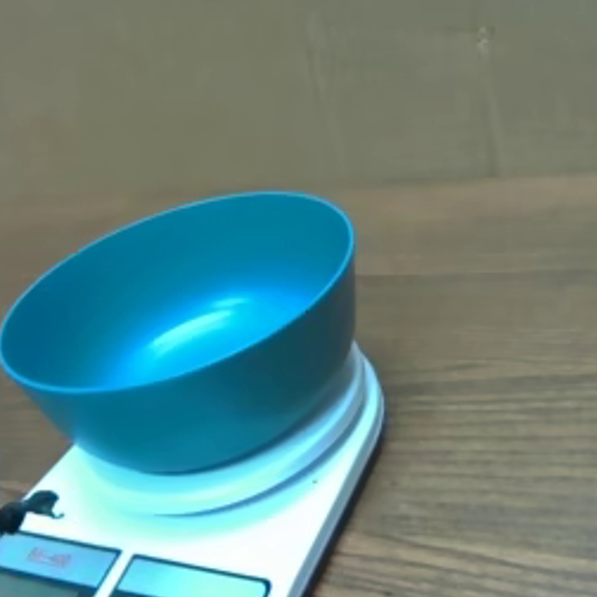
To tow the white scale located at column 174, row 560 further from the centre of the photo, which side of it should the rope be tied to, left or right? Left.
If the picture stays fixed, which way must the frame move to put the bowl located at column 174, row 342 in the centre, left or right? Left.
